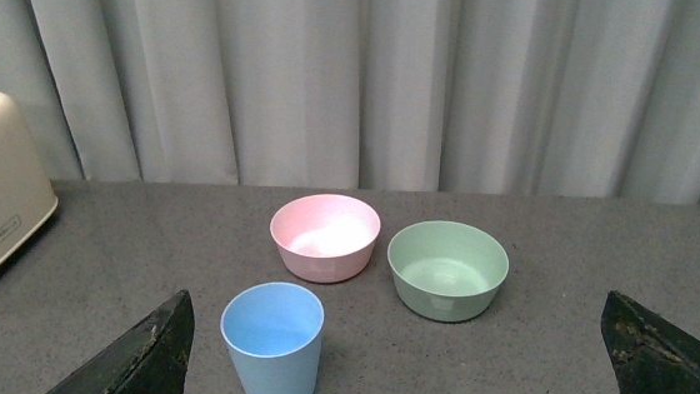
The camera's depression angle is 31°.
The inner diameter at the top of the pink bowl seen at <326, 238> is 12 cm.
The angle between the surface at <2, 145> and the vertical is 3°.
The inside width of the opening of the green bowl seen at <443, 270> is 11 cm.
